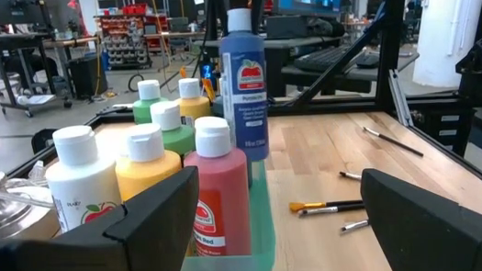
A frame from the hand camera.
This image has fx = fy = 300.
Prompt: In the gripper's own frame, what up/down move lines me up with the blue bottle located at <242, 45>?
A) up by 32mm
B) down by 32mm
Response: A

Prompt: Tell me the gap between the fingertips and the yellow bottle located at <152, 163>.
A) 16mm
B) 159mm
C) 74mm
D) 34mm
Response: B

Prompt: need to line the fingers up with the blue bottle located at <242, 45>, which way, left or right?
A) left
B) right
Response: A

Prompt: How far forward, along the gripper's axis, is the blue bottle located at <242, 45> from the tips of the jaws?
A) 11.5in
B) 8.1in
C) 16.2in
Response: B

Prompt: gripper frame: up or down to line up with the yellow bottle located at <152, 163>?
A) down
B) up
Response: A

